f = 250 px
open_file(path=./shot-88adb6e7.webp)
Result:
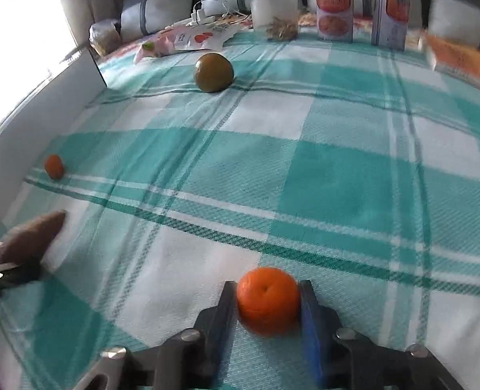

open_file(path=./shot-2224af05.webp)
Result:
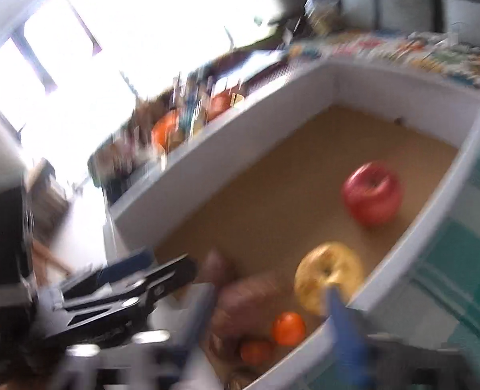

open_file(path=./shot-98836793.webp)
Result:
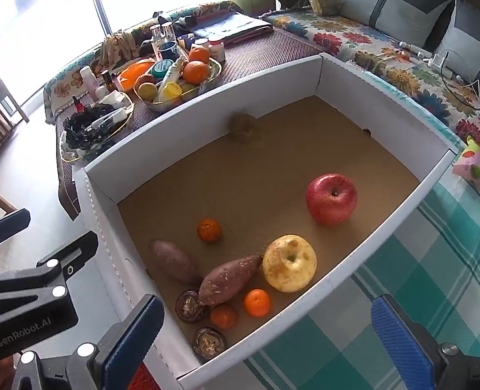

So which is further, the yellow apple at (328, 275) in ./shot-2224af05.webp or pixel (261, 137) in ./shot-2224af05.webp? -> Ranking the yellow apple at (328, 275) in ./shot-2224af05.webp and pixel (261, 137) in ./shot-2224af05.webp by depth, the farther comes out as pixel (261, 137) in ./shot-2224af05.webp.
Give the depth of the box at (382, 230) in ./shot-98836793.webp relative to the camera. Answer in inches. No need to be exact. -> From where the picture was taken, the box at (382, 230) in ./shot-98836793.webp is about 8 inches away.
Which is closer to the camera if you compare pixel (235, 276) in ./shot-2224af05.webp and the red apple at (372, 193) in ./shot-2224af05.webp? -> Pixel (235, 276) in ./shot-2224af05.webp and the red apple at (372, 193) in ./shot-2224af05.webp differ in depth, and the closer of them is the red apple at (372, 193) in ./shot-2224af05.webp.
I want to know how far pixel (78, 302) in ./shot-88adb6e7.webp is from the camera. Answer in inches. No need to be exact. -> As far as I can tell, pixel (78, 302) in ./shot-88adb6e7.webp is 6 inches from the camera.
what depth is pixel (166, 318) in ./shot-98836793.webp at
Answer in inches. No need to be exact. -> Measured from the camera, pixel (166, 318) in ./shot-98836793.webp is 10 inches away.
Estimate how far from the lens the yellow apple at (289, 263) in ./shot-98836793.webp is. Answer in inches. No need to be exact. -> The yellow apple at (289, 263) in ./shot-98836793.webp appears at a camera distance of 10 inches.
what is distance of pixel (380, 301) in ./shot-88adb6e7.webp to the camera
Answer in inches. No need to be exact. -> Pixel (380, 301) in ./shot-88adb6e7.webp lies at roughly 4 inches from the camera.
